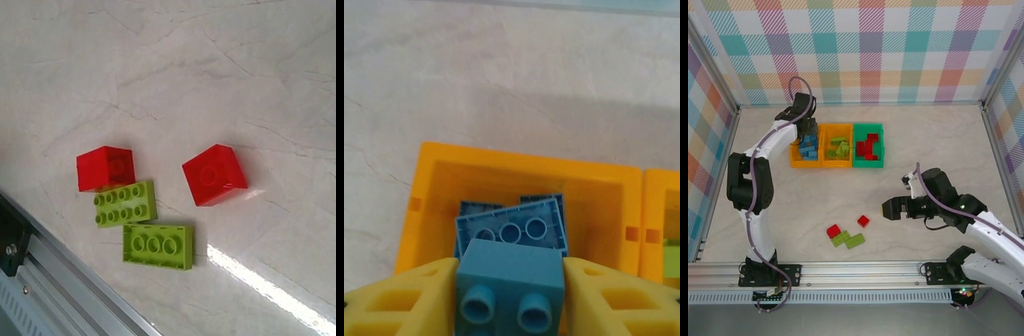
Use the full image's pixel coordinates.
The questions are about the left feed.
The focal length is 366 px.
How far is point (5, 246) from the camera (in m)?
0.433
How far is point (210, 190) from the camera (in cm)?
24.0
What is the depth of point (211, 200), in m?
0.245
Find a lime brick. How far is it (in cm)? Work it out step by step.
Pixel: (124, 203)
Edge pixels: (121, 186), (128, 222)
Apparent span = √((128 − 121)² + (222 − 186)²) = 37 px
Real span ≈ 3.0 cm
Depth = focal length × real span ÷ apparent span = 366 × 3.0 ÷ 37 = 29.7 cm
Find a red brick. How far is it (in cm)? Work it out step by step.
Pixel: (104, 169)
Edge pixels: (77, 171), (134, 165)
Apparent span = √((134 − 77)² + (171 − 165)²) = 57 px
Real span ≈ 4.9 cm
Depth = focal length × real span ÷ apparent span = 366 × 4.9 ÷ 57 = 31.5 cm
